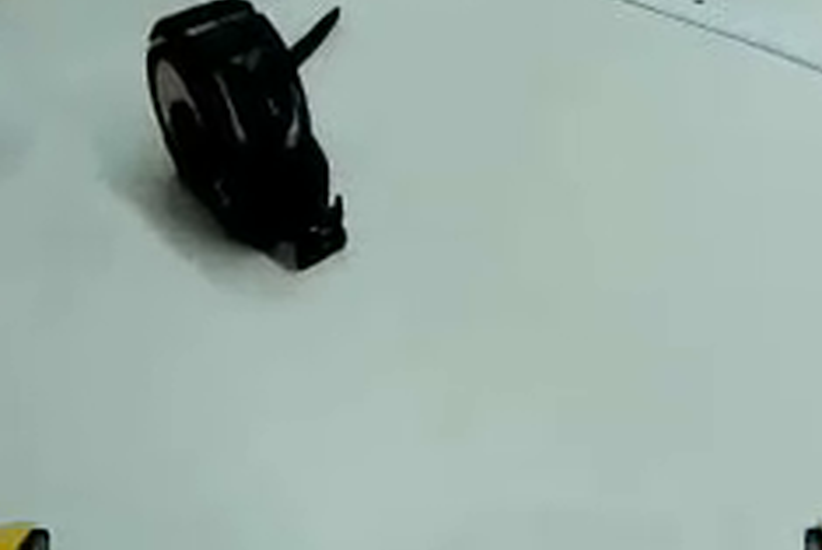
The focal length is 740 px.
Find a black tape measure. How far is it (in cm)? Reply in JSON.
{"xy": [222, 68], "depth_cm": 27.4}
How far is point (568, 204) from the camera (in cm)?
32.0
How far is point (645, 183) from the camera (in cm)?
33.2
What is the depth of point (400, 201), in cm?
32.2
